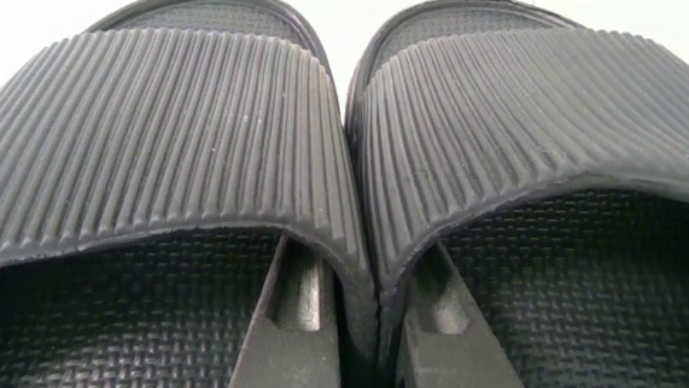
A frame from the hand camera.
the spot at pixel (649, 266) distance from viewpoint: 4.0 in
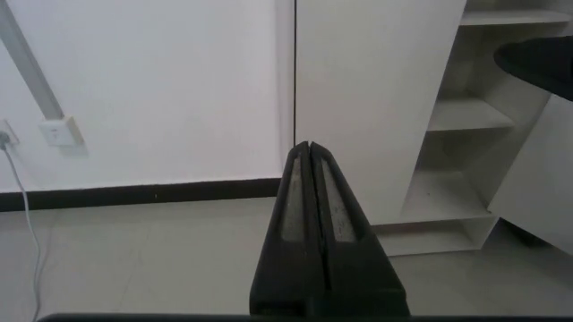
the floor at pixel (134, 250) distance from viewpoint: 27.9 in
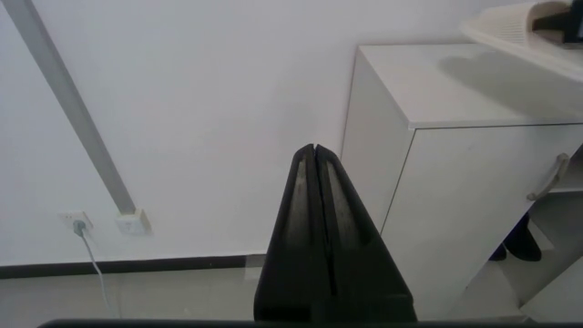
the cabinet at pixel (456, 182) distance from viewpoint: 15.0 in
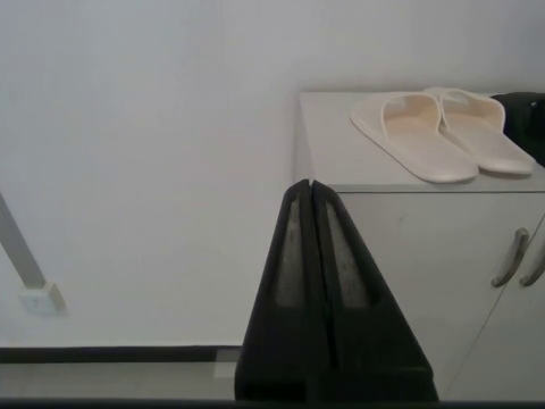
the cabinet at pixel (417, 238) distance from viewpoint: 15.0 in
